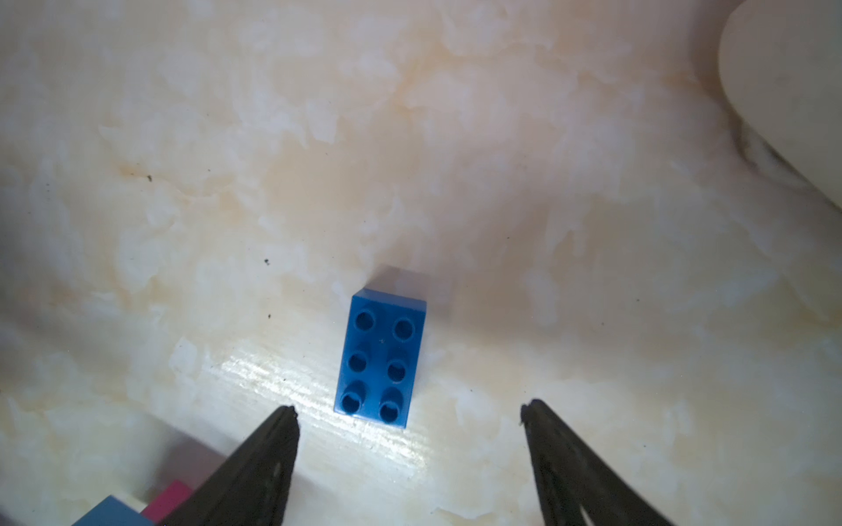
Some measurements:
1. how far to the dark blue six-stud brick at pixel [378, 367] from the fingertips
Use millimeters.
It's 36 millimeters.
